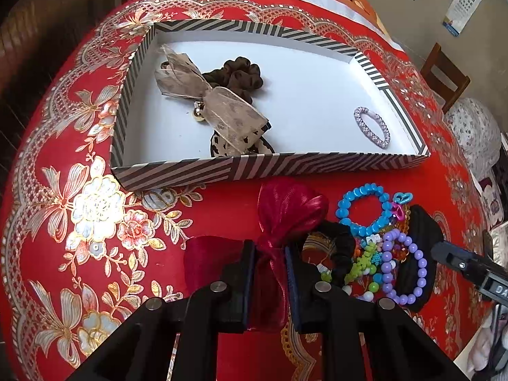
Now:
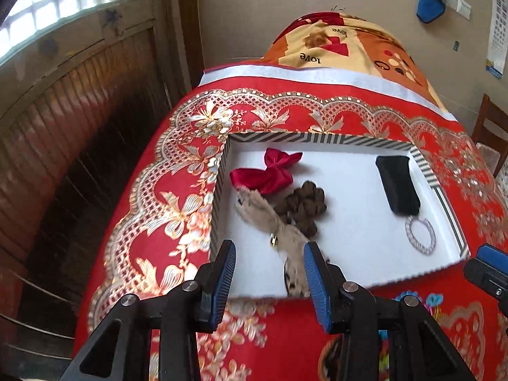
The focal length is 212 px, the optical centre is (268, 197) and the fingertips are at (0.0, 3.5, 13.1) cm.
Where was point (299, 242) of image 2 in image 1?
[231, 103]
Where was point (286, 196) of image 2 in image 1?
[215, 70]
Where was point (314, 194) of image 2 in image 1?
[247, 67]
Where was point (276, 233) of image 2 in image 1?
[203, 97]
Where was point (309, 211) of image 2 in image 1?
[243, 82]
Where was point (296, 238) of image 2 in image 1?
[227, 99]
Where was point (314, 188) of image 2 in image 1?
[248, 63]
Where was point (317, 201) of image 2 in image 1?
[252, 74]
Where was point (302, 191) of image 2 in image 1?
[234, 63]
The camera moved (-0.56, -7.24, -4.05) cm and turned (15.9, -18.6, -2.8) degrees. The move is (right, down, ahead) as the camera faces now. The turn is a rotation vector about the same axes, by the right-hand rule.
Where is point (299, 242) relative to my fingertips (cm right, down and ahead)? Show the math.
Same point in image 1: (231, 103)
Lens distortion: too large to triangulate
Depth: about 20.2 cm
Right of the camera: about 3.1 cm
Down from the camera: about 4.4 cm
Offset = (right, down, depth) - fingertips = (3.1, 4.4, 20.2) - (0.0, 3.5, 13.1) = (3.1, 0.9, 7.1) cm
Is that point where the fingertips would close? no
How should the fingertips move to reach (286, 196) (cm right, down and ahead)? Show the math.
Same point in image 1: (215, 70)
Lens distortion: too large to triangulate
Depth: about 26.0 cm
Right of the camera = (x - centre x) * depth / focal length = (286 - 268) * 26.0 / 212 = 2.2 cm
Down from the camera = (y - centre y) * depth / focal length = (196 - 197) * 26.0 / 212 = -0.1 cm
Offset = (right, down, depth) - fingertips = (2.2, -0.1, 26.0) - (0.0, 3.5, 13.1) = (2.2, -3.6, 12.9) cm
Is that point where the fingertips would close? no
